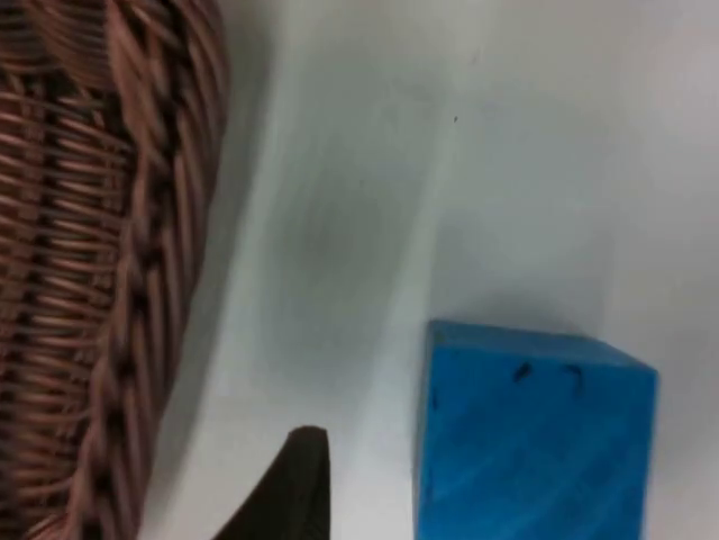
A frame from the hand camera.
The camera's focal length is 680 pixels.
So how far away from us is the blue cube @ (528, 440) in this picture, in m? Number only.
0.146
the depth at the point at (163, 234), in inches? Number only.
5.3
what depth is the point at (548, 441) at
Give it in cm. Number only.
14.6
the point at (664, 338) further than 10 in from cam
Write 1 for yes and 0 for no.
0
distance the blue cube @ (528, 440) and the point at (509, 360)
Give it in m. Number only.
0.017
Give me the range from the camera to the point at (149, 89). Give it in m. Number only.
0.134
